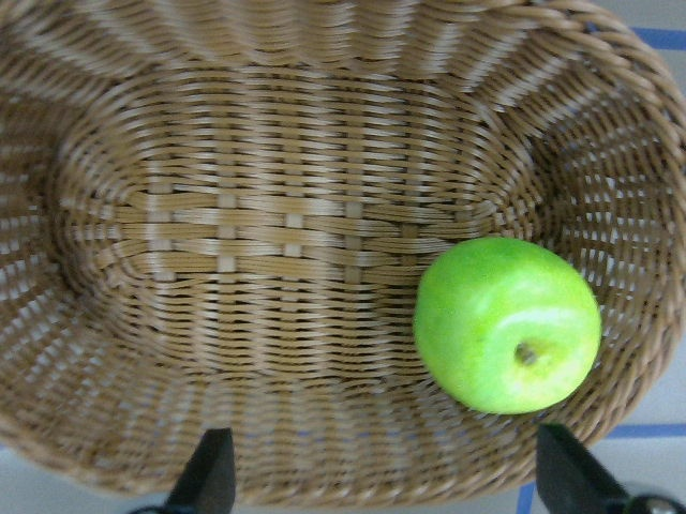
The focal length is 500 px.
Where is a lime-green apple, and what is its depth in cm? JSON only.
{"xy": [508, 323], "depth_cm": 21.0}
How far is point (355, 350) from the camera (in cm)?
28.4
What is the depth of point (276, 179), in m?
0.253
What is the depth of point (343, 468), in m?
0.255
